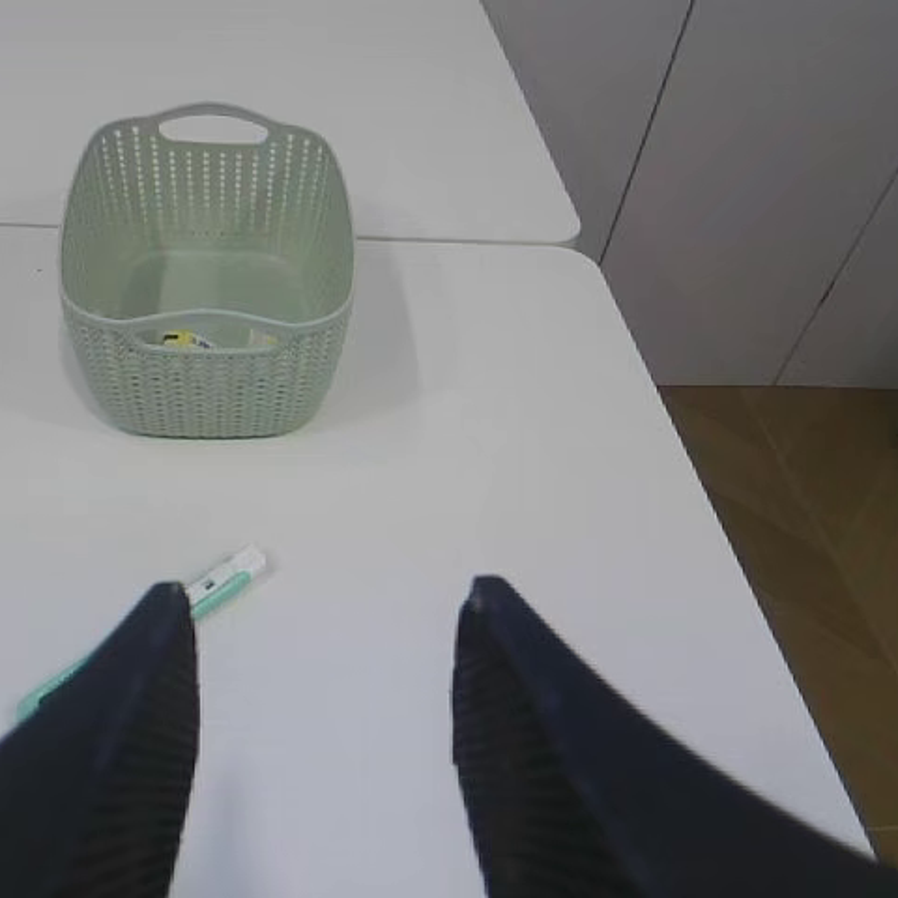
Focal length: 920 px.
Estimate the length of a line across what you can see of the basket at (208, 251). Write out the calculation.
True span ≈ 15.7 cm
Edge pixels: (60, 270), (352, 270)
Span in pixels = 352 − 60 = 292 px
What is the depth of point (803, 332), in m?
1.588
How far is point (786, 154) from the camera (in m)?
1.326
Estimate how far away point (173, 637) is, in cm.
10.0
